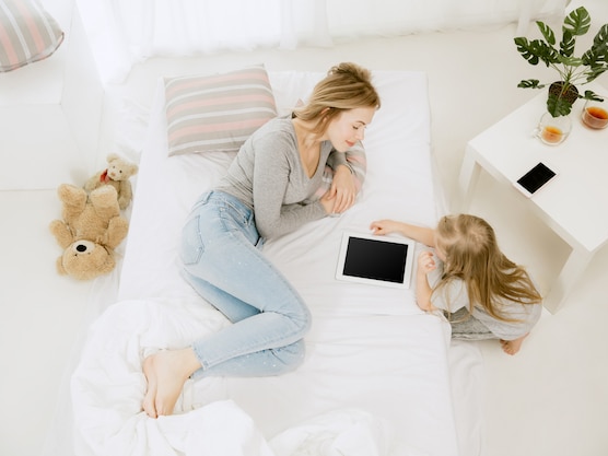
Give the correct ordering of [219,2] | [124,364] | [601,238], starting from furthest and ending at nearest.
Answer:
[219,2] → [601,238] → [124,364]

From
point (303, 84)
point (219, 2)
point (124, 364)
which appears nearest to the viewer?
point (124, 364)

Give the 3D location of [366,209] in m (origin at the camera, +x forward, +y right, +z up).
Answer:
(2.01, 0.20, 0.06)

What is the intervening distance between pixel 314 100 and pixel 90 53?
1327 millimetres

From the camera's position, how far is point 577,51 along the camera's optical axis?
2892 millimetres

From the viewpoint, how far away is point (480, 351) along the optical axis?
210 centimetres

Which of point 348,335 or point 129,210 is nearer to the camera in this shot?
point 348,335

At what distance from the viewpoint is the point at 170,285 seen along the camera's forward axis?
6.08 feet

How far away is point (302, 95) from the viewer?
229cm

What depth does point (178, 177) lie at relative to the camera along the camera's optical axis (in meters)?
2.07

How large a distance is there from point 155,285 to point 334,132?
27.0 inches

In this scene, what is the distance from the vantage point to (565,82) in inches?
81.8

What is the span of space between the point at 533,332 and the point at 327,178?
2.91 feet

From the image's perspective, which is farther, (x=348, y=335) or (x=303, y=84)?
(x=303, y=84)

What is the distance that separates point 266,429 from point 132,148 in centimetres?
143

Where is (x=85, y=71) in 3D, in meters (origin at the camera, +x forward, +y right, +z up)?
(2.57, -0.89, 0.63)

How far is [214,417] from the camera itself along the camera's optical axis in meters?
1.47

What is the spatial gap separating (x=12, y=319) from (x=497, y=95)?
2170 millimetres

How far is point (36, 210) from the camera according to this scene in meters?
2.48

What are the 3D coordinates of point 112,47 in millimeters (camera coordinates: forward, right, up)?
(2862, -869, 817)

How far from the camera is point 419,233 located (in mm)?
1919

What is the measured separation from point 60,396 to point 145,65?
1.60 m

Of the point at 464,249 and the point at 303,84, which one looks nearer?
the point at 464,249
